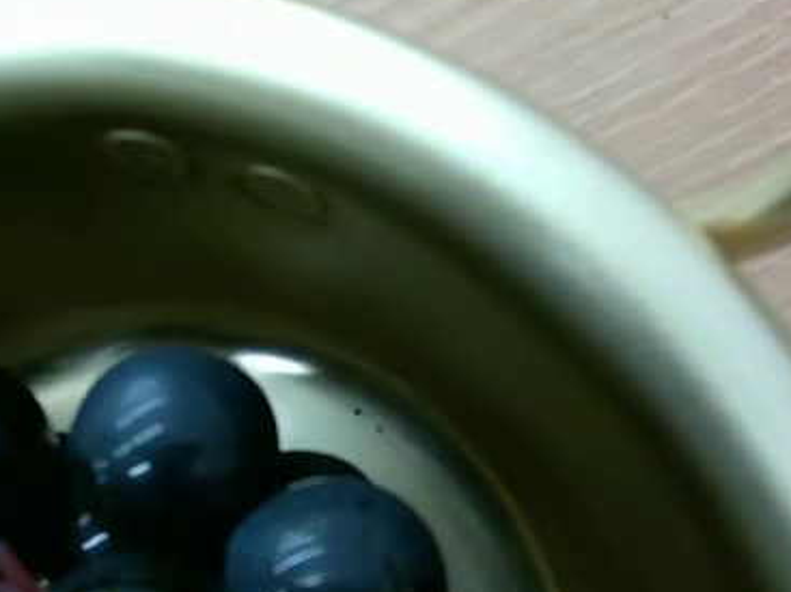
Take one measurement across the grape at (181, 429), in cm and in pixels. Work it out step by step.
True span ≈ 2.2 cm
Edge pixels: (108, 532), (229, 362)
Span in pixels = √((229 − 108)² + (532 − 362)²) = 209 px
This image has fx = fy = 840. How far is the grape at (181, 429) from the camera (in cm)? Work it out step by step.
Distance from the camera = focal length × true span / span in pixels = 840 × 2.2 / 209 = 8.8 cm
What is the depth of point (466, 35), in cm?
14.2
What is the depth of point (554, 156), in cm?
6.5
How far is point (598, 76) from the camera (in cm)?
14.0
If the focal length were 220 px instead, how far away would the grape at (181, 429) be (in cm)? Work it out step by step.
Distance from the camera = focal length × true span / span in pixels = 220 × 2.2 / 209 = 2.3 cm
